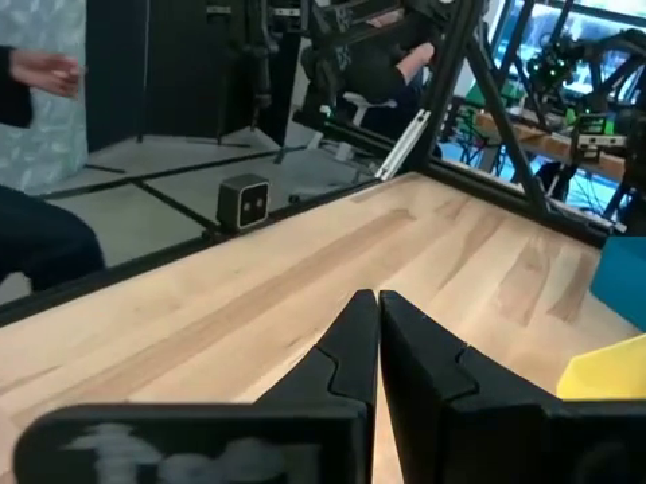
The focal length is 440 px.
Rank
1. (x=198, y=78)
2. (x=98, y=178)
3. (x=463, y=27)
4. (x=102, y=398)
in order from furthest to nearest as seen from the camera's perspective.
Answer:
(x=198, y=78)
(x=98, y=178)
(x=463, y=27)
(x=102, y=398)

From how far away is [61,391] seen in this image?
253mm

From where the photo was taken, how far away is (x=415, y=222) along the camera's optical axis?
1.891 feet

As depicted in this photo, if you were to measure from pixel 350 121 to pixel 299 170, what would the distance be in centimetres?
245.8

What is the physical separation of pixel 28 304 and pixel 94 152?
9.251 ft

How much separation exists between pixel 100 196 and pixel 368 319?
98.75 inches

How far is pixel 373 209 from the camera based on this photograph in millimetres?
587

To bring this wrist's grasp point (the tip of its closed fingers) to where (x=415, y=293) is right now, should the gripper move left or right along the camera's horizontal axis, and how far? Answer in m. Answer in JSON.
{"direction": "right", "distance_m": 0.074}

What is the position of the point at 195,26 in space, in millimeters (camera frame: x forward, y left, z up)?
(2918, 837, 1427)

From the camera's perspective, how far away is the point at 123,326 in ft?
1.005

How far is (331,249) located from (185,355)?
0.683ft

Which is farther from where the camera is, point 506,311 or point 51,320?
point 506,311

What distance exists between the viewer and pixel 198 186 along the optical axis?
105.60 inches

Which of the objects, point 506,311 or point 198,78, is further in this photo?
point 198,78

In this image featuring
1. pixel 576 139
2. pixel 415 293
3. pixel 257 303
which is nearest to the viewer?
pixel 257 303

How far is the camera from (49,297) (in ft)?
1.030

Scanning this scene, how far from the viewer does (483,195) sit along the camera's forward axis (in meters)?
0.731

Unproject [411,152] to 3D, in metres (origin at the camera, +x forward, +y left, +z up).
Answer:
(0.769, -0.157, 0.158)

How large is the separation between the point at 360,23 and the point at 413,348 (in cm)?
89.4

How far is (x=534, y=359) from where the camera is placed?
37.0 centimetres

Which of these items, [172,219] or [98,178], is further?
[98,178]

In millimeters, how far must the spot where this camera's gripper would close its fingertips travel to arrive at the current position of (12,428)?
225

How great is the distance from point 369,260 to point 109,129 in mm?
2807

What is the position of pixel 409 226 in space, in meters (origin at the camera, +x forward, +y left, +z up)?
(0.564, -0.113, 0.020)

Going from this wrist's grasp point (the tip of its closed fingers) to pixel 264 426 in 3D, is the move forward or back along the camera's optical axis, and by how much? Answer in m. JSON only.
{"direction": "back", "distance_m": 0.073}

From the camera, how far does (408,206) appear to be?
0.627m

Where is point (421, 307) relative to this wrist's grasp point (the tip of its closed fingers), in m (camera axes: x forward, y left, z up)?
(0.296, -0.076, -0.043)
